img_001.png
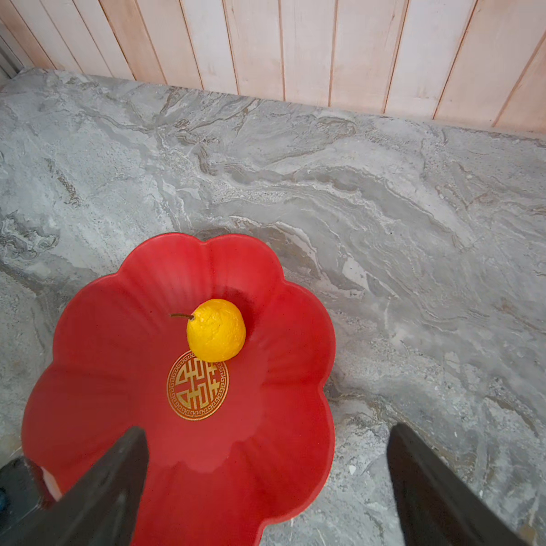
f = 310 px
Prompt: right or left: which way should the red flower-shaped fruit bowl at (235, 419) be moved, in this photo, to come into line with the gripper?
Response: right

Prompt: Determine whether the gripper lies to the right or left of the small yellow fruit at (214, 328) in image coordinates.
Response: right

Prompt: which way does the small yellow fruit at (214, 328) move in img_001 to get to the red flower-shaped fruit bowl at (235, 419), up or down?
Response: down

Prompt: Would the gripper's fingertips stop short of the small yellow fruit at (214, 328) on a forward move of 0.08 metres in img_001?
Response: Yes

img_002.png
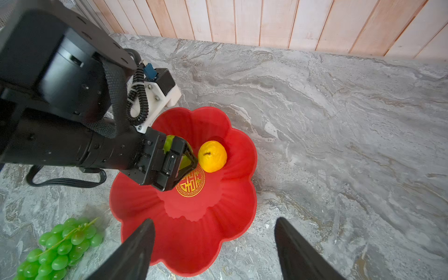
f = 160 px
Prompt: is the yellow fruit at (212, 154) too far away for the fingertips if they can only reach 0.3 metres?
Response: No

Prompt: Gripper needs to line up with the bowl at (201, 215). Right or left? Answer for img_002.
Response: left

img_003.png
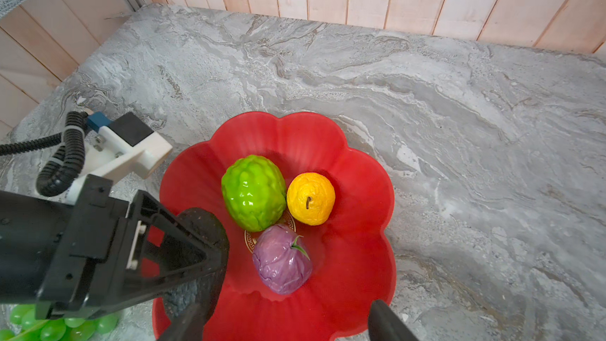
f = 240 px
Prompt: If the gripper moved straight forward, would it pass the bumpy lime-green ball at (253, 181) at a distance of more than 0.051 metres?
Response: No

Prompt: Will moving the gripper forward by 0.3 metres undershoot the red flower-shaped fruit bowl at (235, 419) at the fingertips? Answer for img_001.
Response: No

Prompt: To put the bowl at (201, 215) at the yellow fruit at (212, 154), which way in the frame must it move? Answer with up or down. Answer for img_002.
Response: up

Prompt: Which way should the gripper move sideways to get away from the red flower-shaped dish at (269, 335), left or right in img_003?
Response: right

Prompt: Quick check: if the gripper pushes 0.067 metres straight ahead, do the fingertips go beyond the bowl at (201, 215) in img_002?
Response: No

